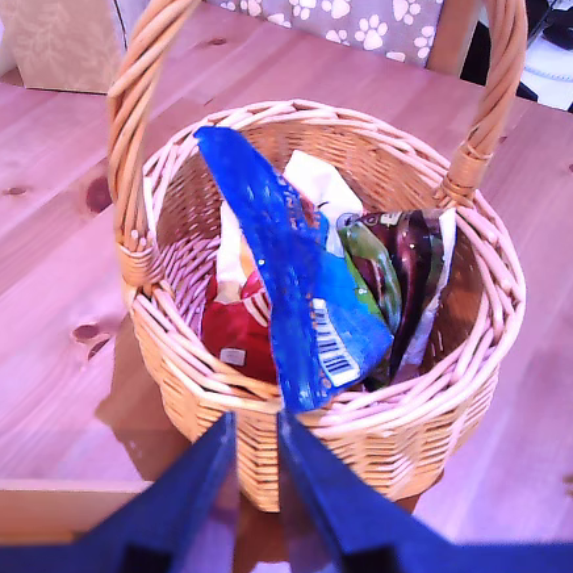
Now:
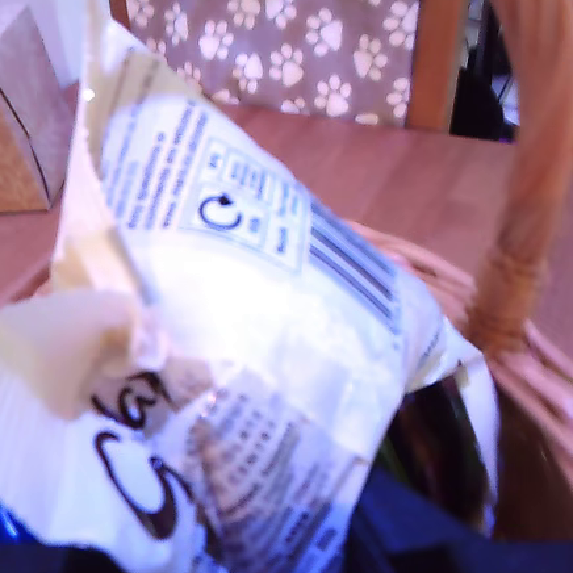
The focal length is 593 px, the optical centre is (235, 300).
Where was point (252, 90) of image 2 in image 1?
[304, 16]
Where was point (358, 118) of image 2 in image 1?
[388, 54]
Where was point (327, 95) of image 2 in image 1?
[367, 31]
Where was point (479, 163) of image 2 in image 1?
[476, 104]
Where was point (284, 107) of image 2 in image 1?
[328, 35]
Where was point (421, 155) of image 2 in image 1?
[433, 92]
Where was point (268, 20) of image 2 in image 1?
out of view
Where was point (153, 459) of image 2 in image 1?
moved
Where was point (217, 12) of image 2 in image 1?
out of view
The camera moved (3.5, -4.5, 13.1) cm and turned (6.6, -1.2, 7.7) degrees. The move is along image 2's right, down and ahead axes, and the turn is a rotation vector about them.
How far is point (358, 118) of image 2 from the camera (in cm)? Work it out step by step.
In image 1: (388, 54)
Lens distortion: small
Without the rotation = (388, 54) rotated by (-6.6, 1.2, -7.7) degrees = (366, 111)
Shift in x = 366 - 358 = 8 px, too small to triangulate
Depth ≈ 49.3 cm
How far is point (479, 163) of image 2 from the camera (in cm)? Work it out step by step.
In image 1: (476, 104)
Lens distortion: small
Without the rotation = (476, 104) rotated by (-6.6, 1.2, -7.7) degrees = (459, 146)
Shift in x = 459 - 479 = -20 px
Pixels from centre = 459 - 235 = 224 px
Depth = (focal length × move right - pixels from centre × move ahead) / shift = (593 × 3.5 - 224 × 13.1) / (-20) = (2075.5 - 2934.4) / (-20) = -858.9 / (-20) = 42.9 cm
